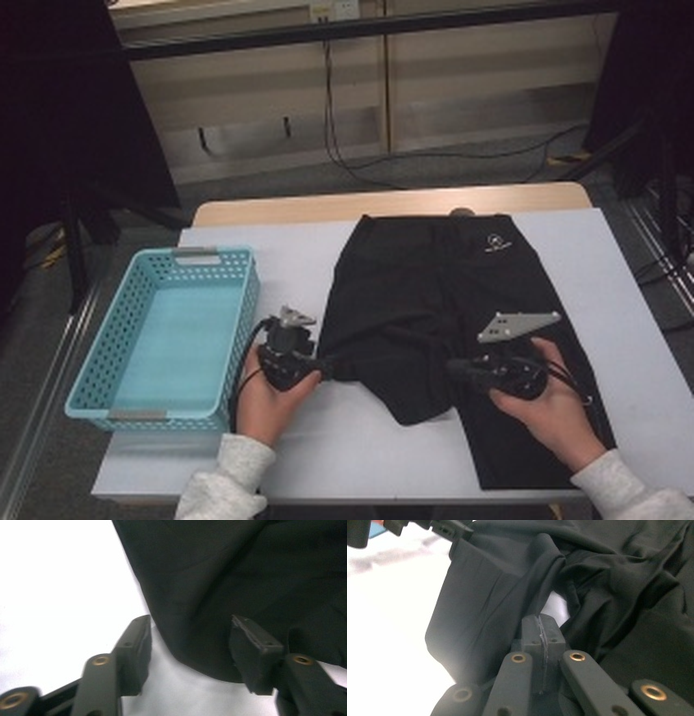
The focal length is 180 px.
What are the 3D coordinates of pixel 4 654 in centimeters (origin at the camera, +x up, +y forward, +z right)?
(-2.1, 10.1, -9.7)

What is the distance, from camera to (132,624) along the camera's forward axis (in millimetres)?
86

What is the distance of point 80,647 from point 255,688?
0.317ft

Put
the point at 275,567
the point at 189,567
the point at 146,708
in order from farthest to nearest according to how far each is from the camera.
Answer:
1. the point at 275,567
2. the point at 189,567
3. the point at 146,708

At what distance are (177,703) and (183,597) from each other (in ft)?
0.202

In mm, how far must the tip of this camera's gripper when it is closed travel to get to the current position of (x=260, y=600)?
58

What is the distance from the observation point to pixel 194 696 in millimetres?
106

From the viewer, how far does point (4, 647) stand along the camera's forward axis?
4.04 inches

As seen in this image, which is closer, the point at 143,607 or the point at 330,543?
the point at 143,607

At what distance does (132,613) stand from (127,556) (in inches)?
1.61

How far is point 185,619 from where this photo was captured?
0.100m

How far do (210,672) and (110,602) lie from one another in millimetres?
79

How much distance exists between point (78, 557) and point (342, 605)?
0.198 m

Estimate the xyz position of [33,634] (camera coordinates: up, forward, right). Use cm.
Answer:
(-1.0, 10.7, -8.5)

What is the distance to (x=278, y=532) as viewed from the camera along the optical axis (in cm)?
14.2

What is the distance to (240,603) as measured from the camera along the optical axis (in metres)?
0.123

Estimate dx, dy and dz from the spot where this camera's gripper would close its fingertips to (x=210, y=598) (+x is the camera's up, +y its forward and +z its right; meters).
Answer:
(0.020, 0.005, 0.015)

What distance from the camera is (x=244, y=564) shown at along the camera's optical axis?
13.7 centimetres

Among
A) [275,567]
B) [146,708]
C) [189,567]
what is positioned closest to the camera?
[146,708]

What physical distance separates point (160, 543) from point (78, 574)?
63 millimetres

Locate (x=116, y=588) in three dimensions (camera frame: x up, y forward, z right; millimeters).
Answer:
(21, 126, -40)

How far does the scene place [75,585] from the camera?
0.123m

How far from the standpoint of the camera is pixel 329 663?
0.105 m

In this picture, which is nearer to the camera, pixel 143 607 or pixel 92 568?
pixel 143 607

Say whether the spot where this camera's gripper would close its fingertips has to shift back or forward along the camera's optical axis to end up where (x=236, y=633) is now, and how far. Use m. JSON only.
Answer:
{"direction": "back", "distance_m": 0.025}

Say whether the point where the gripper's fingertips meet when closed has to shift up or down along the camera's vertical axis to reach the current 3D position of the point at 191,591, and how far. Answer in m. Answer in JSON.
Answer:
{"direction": "up", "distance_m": 0.023}

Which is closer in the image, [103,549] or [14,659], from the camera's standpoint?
[14,659]
